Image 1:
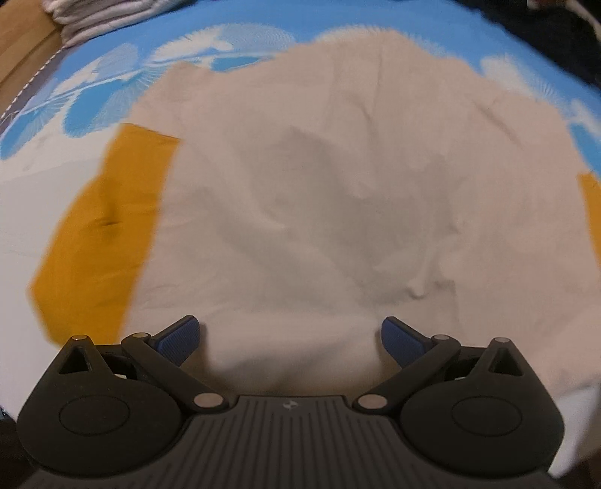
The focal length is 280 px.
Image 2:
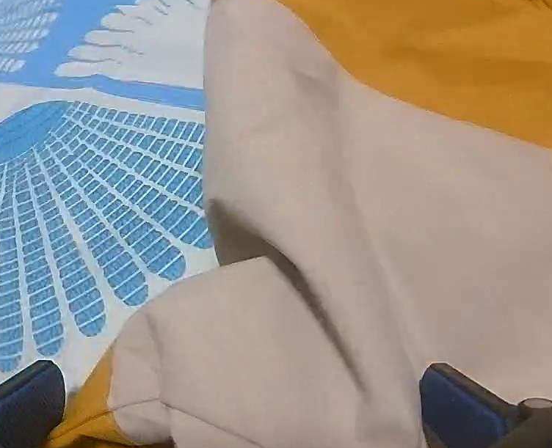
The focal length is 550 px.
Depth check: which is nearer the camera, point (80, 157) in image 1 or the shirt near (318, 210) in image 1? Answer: the shirt near (318, 210) in image 1
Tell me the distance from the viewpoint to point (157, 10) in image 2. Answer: 27.8 cm
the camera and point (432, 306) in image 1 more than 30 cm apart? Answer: no
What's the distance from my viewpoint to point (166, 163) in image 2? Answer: 21.0 cm
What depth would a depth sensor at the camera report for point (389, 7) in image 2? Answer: 19.1 cm
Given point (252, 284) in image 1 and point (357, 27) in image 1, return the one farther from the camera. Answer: point (357, 27) in image 1
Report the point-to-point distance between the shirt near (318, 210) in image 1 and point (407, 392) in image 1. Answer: 12.8 cm
